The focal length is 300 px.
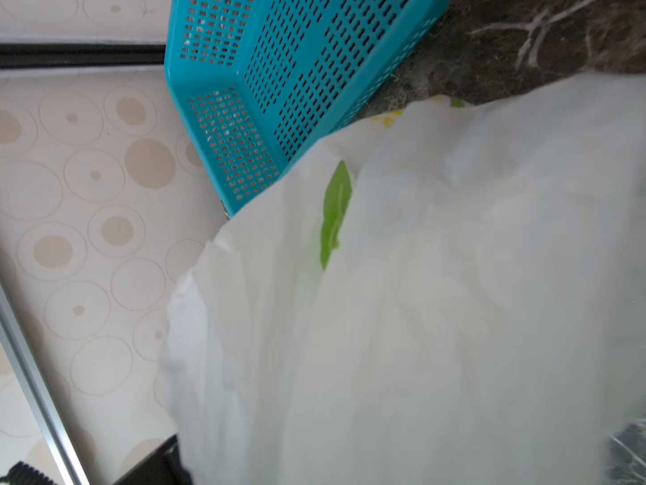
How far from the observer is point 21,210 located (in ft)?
1.59

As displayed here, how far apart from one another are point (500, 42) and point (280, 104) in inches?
10.55

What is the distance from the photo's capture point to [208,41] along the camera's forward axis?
0.40m

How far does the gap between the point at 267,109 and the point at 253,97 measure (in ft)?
0.12

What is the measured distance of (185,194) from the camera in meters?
0.68

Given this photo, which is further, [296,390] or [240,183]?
[240,183]

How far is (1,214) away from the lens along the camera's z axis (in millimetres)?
468

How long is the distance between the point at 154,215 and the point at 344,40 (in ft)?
1.72

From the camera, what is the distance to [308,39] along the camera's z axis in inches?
14.01

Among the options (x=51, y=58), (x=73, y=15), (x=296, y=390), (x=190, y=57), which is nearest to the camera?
(x=296, y=390)

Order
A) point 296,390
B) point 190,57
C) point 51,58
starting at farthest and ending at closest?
point 51,58 > point 190,57 > point 296,390

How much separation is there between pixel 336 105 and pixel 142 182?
0.56 meters

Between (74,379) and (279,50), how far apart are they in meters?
0.64

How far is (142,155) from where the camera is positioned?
2.050 feet

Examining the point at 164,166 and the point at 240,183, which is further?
the point at 164,166

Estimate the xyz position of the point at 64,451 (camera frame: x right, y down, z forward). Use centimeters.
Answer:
(-45.8, 34.5, 48.5)

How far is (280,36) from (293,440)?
0.43m

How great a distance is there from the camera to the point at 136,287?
1.959 ft

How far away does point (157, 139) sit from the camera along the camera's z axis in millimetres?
649

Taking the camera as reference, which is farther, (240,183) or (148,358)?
(148,358)

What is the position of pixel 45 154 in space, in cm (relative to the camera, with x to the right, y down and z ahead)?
(-52.6, -15.5, 51.4)

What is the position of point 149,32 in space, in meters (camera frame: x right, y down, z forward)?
(-0.364, -0.409, 0.593)

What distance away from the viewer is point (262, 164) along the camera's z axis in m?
0.45
